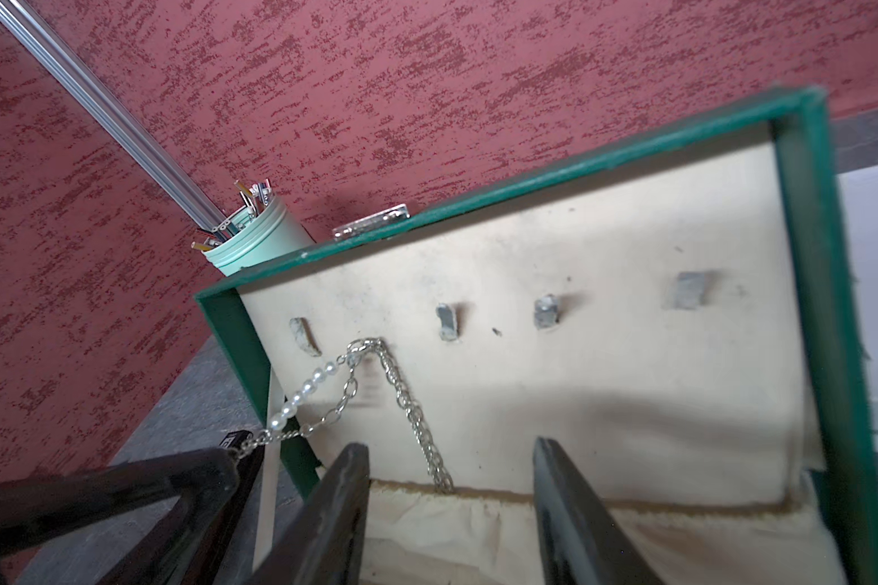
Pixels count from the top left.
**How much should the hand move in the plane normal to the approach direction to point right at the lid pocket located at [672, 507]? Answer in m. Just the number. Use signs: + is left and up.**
[-0.082, -0.052]

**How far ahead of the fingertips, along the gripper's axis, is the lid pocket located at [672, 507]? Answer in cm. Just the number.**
2.1

